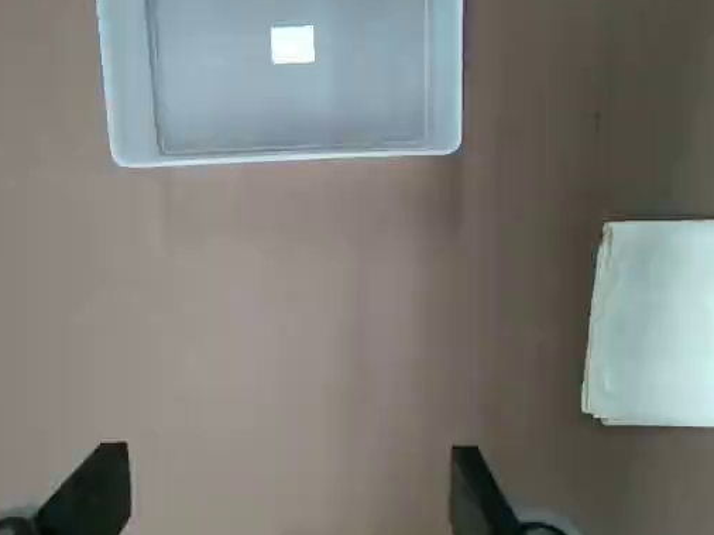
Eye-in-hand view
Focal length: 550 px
<question>how wide would u say the small white label at pixel 289,41 is
Options: 0.04 meters | 0.02 meters | 0.01 meters | 0.08 meters</question>
<answer>0.04 meters</answer>
